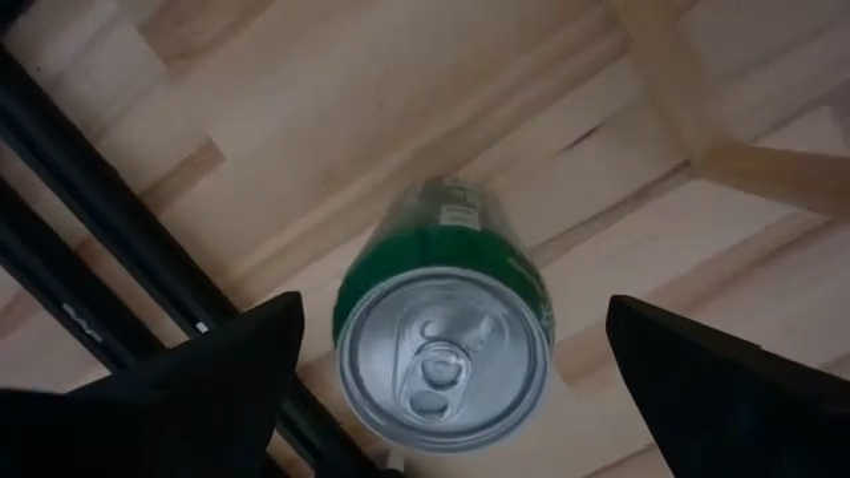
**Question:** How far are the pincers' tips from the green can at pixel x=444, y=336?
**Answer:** Something like 0.8 cm.

